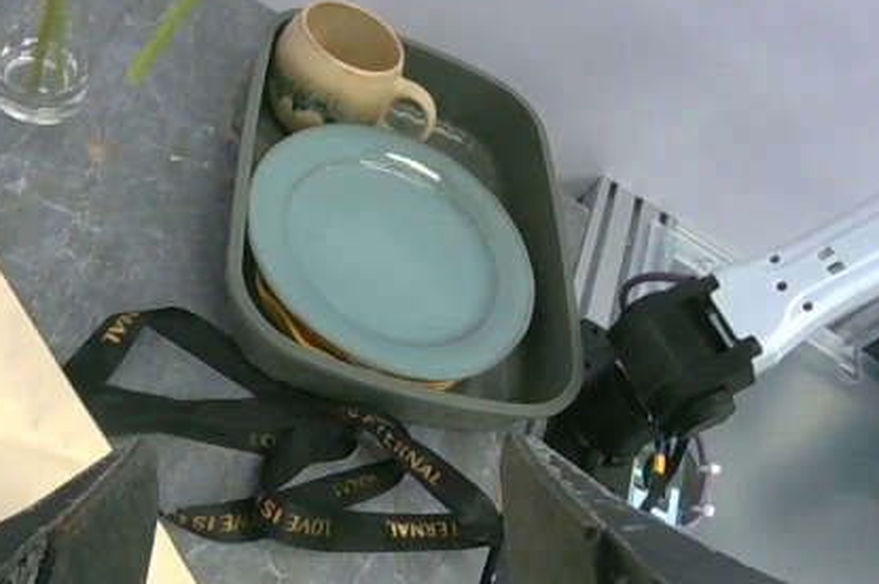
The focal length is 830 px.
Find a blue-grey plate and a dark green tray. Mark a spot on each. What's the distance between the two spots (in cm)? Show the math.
Blue-grey plate: at (384, 246), depth ≈ 59.9 cm
Dark green tray: at (488, 130), depth ≈ 74.5 cm
Offset in the image plane ≈ 16.0 cm
Depth offset = 74.5 − 59.9 = 14.6 cm
Total distance = √(offset in the image plane² + depth offset²) = √(16.0² + 14.6²) = 21.7 cm
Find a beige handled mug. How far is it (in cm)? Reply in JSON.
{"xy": [337, 62], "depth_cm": 59.9}
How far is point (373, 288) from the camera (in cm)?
57.3
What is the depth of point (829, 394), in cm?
76.8
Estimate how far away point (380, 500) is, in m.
0.526
